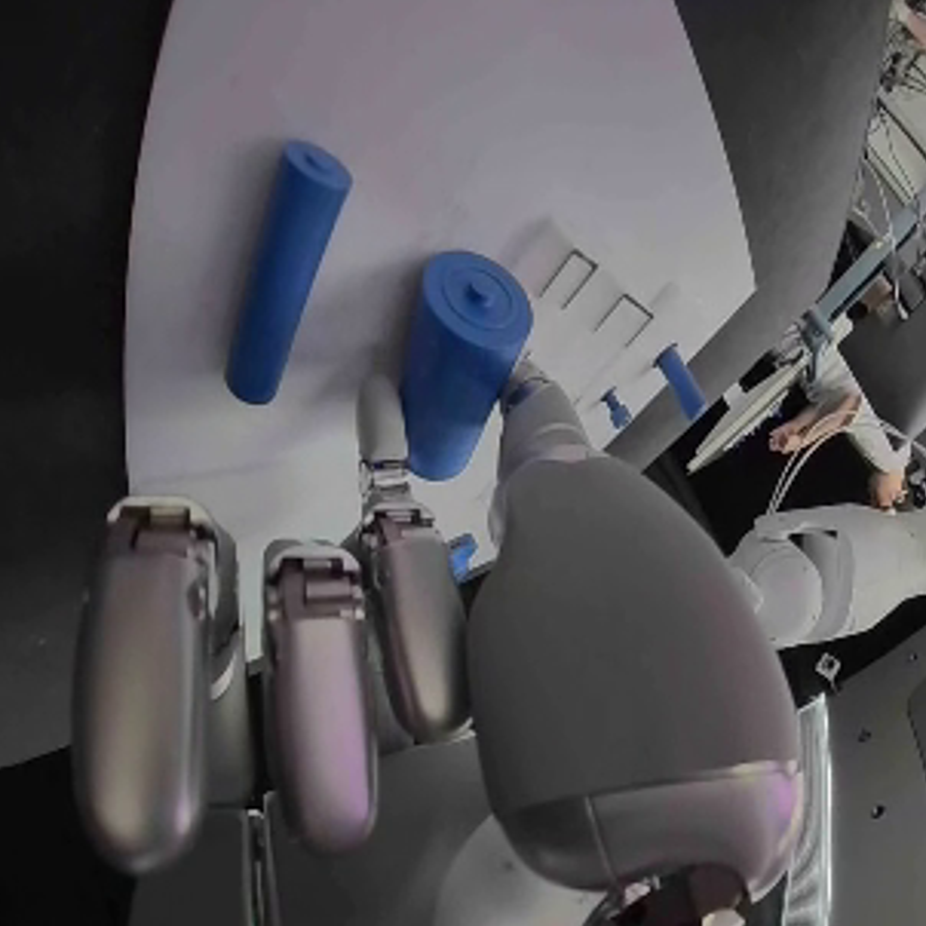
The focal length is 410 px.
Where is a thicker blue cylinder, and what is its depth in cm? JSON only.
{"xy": [308, 191], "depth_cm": 6.2}
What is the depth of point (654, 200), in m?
0.133
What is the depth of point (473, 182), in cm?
9.4
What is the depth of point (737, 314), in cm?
31.9
